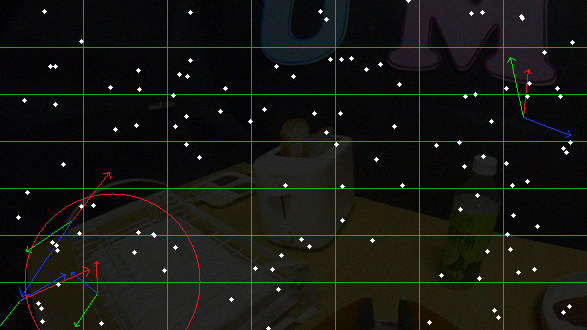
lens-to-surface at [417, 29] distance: 51.2 cm
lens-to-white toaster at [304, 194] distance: 43.6 cm
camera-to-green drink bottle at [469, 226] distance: 29.6 cm
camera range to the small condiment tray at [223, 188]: 73.6 cm
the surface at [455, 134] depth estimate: 52.8 cm
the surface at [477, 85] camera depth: 47.2 cm
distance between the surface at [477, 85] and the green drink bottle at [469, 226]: 35.6 cm
